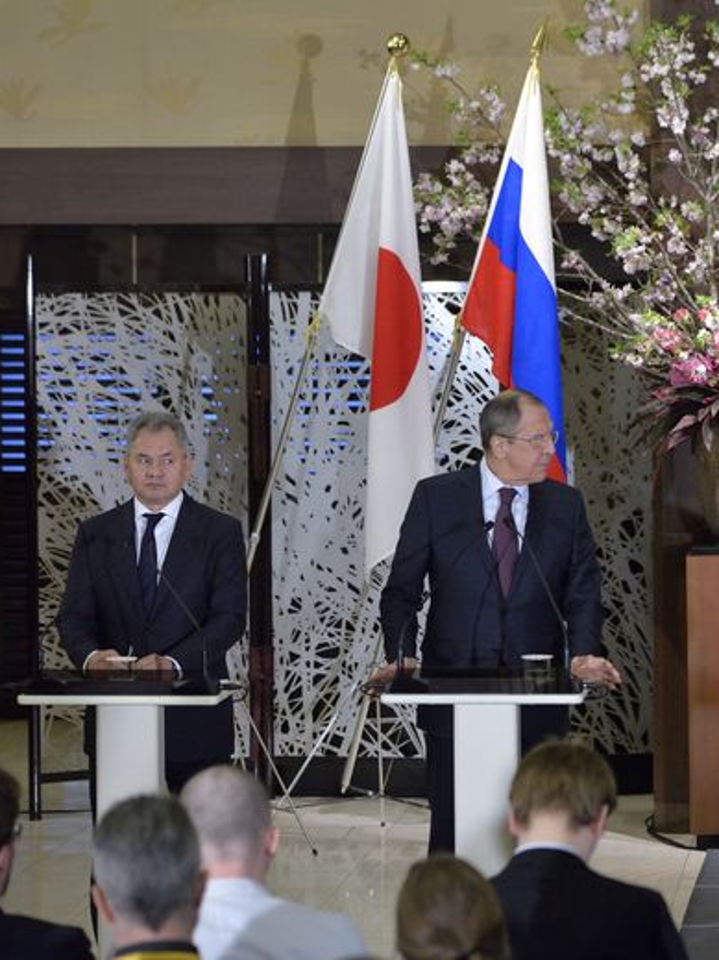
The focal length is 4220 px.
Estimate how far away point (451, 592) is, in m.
10.312
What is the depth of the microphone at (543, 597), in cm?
1014.1
